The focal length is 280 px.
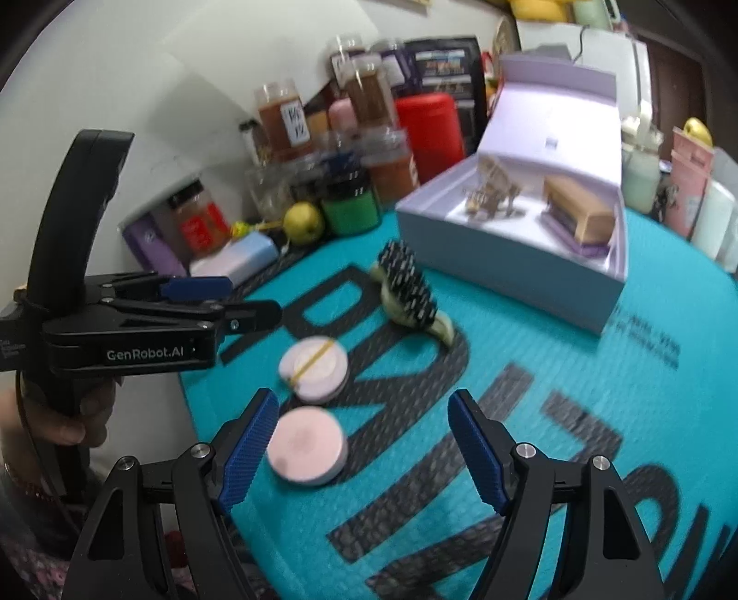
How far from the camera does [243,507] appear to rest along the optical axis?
14.9 cm

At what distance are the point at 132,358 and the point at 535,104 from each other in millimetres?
571

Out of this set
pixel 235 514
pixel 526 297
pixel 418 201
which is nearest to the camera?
pixel 235 514

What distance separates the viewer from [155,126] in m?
0.26

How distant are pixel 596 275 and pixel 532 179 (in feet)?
0.80

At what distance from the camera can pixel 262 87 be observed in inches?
10.29

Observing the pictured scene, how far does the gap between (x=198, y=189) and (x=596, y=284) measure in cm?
46.4

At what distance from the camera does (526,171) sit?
317 millimetres

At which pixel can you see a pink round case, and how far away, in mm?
(307, 453), 154 mm

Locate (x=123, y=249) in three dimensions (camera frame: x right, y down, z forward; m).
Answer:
(-0.371, -0.102, 0.315)

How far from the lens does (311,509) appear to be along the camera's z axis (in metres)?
0.14

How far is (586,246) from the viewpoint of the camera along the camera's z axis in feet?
0.73

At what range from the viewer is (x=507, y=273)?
21.8cm

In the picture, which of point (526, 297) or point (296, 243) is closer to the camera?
point (526, 297)

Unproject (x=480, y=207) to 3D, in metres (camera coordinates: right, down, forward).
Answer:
(0.148, -0.136, 0.317)

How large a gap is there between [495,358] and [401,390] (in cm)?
7.3

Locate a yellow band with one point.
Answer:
(311, 362)

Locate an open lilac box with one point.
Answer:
[508,273]

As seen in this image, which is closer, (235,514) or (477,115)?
(235,514)

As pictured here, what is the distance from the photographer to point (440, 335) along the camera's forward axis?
0.681 feet
